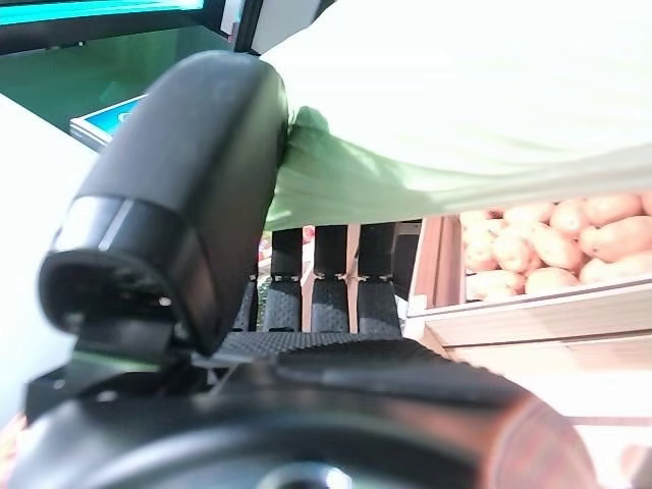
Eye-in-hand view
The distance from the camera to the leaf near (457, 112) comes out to 3.6 inches.
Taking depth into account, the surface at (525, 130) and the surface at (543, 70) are 0.7 inches apart.
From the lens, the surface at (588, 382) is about 12.7 inches away.
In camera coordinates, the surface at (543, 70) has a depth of 3.2 inches.
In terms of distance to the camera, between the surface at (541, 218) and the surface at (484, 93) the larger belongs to the surface at (541, 218).
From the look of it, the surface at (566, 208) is 16.5 inches from the camera.
